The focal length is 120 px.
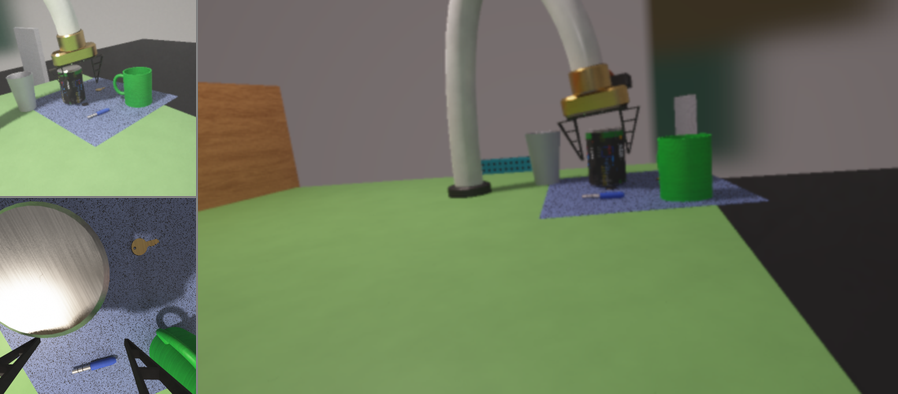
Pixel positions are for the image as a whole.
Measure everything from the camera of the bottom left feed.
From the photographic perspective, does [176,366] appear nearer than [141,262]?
Yes

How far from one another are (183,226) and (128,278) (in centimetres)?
10.8

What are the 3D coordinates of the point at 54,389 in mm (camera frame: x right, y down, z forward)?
(-71, 152, 198)

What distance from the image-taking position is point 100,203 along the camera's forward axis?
0.529 feet

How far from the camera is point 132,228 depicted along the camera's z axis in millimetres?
170

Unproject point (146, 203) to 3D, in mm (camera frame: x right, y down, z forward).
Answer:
(65, -126, 167)

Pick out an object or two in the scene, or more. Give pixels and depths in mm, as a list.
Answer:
- key (142,246): 172 mm
- plug (96,365): 187 mm
- can (49,270): 64 mm
- mug (174,357): 154 mm

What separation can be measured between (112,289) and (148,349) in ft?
0.388

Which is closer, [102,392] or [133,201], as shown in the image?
[133,201]

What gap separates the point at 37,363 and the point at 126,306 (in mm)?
162

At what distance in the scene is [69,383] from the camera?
0.199 meters

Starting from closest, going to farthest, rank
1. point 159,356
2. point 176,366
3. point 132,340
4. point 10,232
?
point 10,232 → point 176,366 → point 159,356 → point 132,340

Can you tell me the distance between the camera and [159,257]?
0.181 meters

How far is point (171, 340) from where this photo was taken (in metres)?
0.132

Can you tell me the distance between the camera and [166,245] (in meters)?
0.179

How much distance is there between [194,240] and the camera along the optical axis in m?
0.182

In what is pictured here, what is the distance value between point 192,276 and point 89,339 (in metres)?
0.188

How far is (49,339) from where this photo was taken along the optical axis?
0.602 feet
